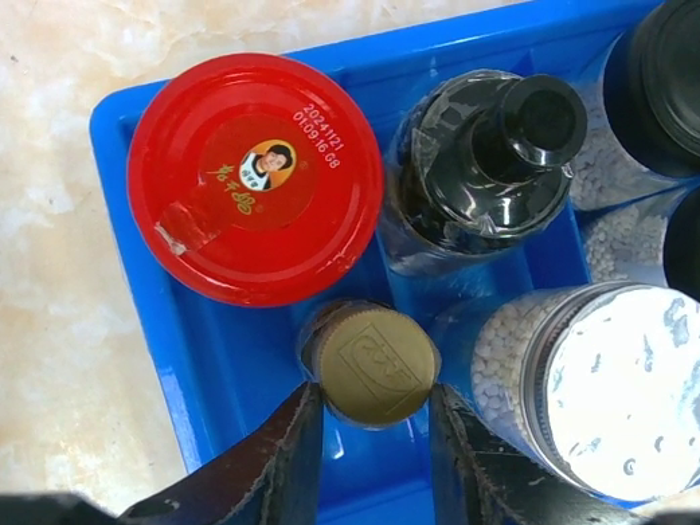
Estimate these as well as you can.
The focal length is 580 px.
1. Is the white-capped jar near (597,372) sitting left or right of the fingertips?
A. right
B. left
A
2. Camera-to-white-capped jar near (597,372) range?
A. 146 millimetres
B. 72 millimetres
A
